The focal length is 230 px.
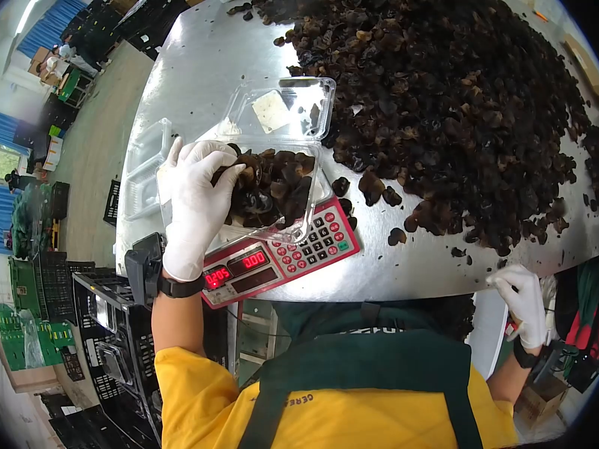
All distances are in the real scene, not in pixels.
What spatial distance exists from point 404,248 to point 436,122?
23.8 cm

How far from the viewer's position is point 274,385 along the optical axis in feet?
0.659

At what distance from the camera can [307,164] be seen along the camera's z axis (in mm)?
296

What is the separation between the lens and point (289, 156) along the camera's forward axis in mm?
293

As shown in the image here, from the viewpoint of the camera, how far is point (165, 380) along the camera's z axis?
216mm

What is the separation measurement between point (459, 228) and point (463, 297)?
0.980 metres

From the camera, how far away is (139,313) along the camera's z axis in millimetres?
367

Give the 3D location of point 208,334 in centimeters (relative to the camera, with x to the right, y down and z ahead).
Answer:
(-28.4, 35.5, 63.6)

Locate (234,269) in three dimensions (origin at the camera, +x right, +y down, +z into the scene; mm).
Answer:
(-110, 77, 377)

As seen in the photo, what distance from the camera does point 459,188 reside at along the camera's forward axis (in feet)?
1.055

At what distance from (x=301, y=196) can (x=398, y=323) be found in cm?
24.9

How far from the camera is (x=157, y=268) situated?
0.238 m

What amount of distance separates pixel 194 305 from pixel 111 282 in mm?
484

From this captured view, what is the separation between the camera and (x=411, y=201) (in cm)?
37.9

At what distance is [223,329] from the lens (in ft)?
2.264

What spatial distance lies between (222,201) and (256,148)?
0.135 metres

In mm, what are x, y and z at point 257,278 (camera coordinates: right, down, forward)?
(-71, 91, 380)
